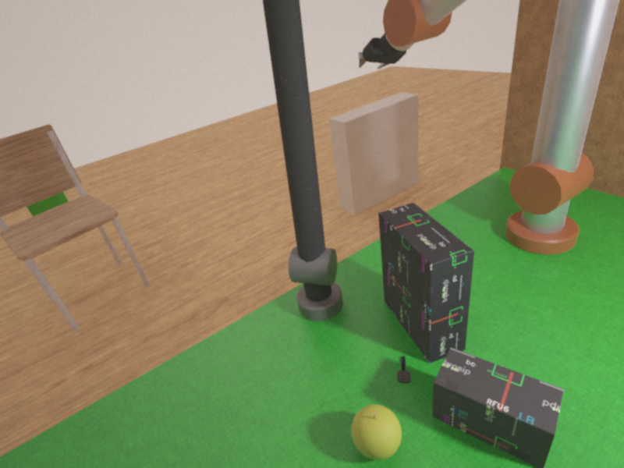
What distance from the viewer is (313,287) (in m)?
0.687

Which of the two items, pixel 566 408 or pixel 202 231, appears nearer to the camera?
pixel 566 408

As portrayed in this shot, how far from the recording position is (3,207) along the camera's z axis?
1827mm

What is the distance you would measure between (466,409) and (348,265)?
1.342ft

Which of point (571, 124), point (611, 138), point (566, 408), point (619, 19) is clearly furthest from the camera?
point (611, 138)

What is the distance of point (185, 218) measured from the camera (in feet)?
8.826

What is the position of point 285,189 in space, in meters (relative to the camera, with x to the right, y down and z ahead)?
(-0.200, -0.334, 2.837)

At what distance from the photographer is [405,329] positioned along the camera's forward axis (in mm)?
660

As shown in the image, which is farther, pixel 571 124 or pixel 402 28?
pixel 402 28

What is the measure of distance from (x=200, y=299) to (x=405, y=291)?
1492 mm

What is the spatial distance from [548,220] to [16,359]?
2155 millimetres

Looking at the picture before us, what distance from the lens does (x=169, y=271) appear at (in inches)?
85.06

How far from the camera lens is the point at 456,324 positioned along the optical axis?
1.873 ft

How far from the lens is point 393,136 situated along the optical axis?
2.291m

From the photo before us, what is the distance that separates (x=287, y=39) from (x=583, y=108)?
1.642ft

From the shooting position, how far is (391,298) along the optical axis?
680 mm

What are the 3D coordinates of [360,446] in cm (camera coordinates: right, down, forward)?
(6.0, 26.3, 47.2)

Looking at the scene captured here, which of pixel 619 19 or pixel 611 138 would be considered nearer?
pixel 619 19

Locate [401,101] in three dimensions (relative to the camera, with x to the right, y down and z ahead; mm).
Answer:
(521, -771, 2224)

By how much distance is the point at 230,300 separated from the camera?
6.110 feet

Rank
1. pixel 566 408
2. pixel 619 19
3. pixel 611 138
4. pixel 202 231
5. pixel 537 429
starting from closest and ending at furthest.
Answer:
1. pixel 537 429
2. pixel 566 408
3. pixel 619 19
4. pixel 611 138
5. pixel 202 231

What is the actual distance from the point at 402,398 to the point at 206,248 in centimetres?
191.6

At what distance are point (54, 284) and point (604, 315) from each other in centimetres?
255.8
